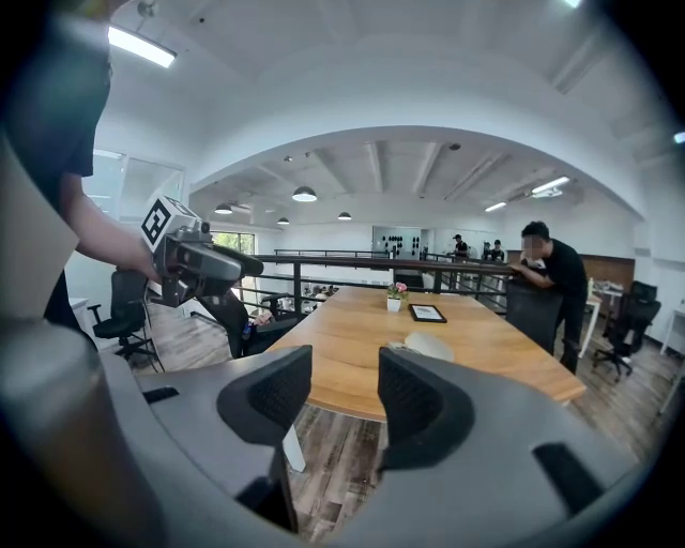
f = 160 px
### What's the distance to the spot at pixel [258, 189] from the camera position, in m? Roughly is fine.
The camera is 5.26 metres from the spot at pixel [258, 189].

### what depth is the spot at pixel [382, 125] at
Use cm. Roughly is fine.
It's about 109 centimetres away.

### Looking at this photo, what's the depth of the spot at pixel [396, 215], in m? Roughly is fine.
I'd say 6.27 metres.

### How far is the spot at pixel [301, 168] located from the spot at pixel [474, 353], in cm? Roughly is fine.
Best guess: 529 centimetres.

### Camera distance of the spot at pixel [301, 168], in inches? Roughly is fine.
I'd say 165 inches.

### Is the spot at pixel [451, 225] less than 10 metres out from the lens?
Yes.

